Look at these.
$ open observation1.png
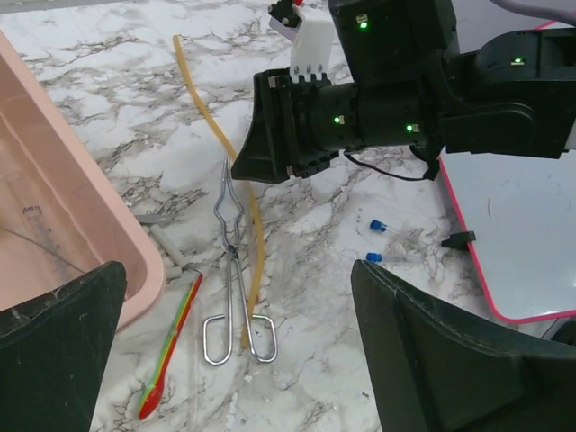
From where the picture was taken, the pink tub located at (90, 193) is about 271 mm away.
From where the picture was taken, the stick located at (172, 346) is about 363 mm away.
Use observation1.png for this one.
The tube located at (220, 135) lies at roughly 500 mm from the camera.
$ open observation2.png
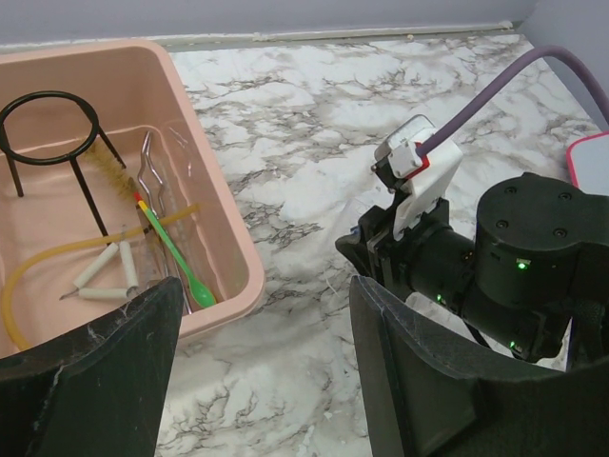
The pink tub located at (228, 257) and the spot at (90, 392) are 274 mm apart.
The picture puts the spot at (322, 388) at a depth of 412 mm.
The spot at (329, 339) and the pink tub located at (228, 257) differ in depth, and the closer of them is the pink tub located at (228, 257).
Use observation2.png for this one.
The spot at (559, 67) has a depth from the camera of 792 mm.
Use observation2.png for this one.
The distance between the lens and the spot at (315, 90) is 619 mm.
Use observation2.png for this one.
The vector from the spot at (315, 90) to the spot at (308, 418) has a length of 449 mm.
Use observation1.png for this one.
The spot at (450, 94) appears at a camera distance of 263 mm.
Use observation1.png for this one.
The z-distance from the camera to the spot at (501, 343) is 74 mm.
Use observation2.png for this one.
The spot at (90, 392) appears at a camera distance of 74 mm.
